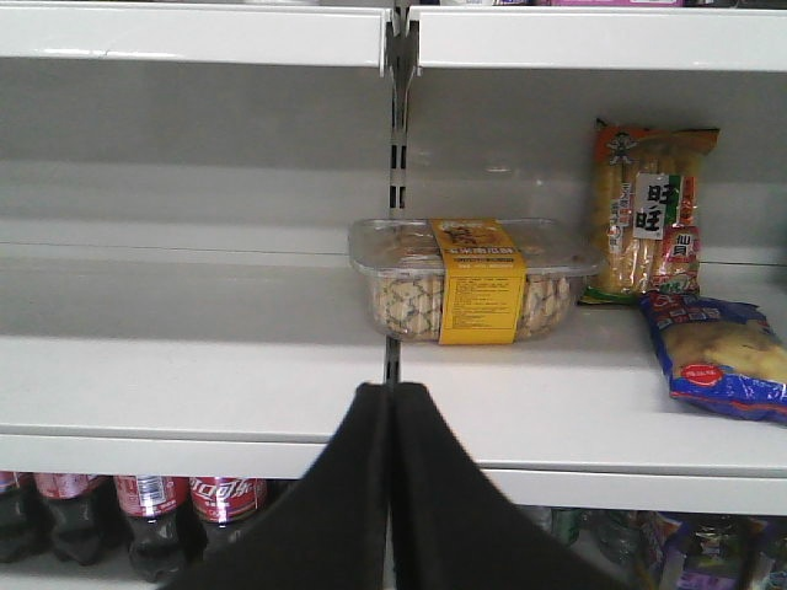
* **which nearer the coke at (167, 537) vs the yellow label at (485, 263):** The yellow label
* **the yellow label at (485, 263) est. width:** 7 centimeters
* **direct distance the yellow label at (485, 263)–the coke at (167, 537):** 44 centimeters
